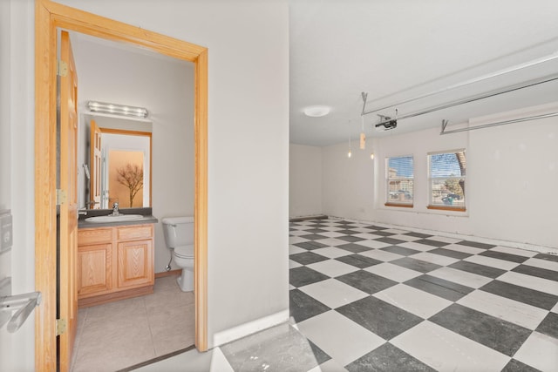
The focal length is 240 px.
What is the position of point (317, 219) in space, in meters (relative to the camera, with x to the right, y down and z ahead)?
(1.26, 1.07, 7.93)

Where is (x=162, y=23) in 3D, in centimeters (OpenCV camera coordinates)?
(-72, -101, 151)

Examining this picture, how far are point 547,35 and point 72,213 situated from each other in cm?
423

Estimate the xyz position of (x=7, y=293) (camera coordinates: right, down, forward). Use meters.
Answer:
(-0.94, 0.37, 0.85)

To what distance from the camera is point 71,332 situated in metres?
1.57

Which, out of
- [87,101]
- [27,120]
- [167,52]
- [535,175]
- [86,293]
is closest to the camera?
[27,120]

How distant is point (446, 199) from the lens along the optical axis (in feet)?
18.0

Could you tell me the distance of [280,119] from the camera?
1.96m

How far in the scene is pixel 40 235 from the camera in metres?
1.22

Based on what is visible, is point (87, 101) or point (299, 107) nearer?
point (87, 101)

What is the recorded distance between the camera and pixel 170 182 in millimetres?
3115

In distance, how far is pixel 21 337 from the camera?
43.7 inches

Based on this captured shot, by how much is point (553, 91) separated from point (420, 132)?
95.0 inches

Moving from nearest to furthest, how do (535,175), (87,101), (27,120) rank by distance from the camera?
(27,120), (87,101), (535,175)

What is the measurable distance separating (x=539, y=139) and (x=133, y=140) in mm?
6261

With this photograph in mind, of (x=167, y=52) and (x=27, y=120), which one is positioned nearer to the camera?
(x=27, y=120)

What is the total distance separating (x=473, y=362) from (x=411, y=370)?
419 millimetres

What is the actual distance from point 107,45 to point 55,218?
2383mm

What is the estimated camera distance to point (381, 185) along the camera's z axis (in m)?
6.73

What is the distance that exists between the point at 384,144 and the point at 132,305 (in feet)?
21.2

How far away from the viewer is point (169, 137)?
10.2 feet

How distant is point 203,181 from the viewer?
1625 mm
